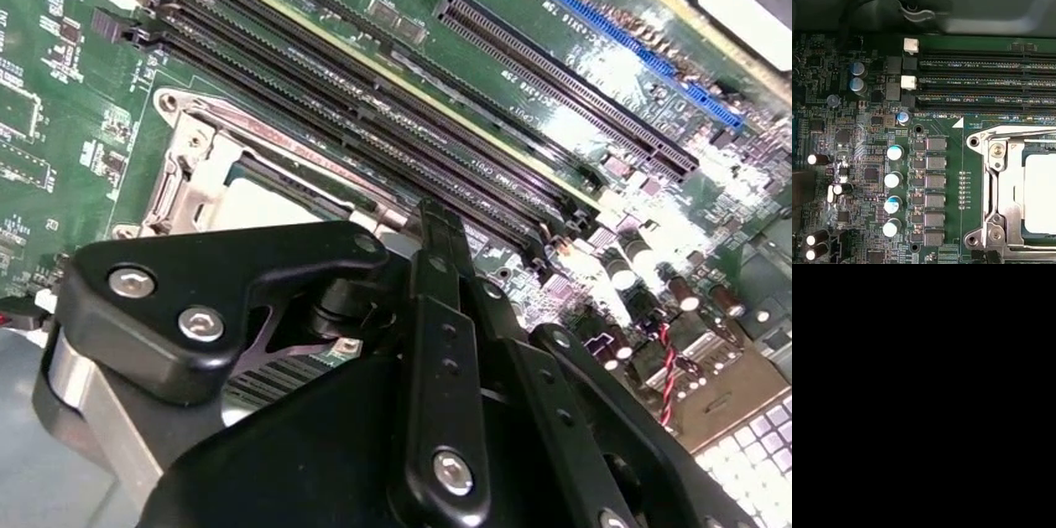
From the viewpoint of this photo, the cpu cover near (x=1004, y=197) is 164 millimeters away.
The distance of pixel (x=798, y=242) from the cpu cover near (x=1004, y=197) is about 117 millimeters.
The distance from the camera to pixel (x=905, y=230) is 175 millimeters.
